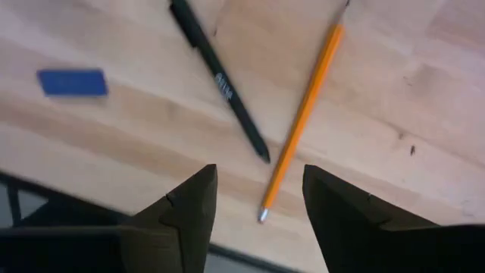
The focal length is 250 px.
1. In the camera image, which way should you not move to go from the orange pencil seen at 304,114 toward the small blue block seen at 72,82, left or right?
Right
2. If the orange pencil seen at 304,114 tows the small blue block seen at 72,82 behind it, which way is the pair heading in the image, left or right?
Right
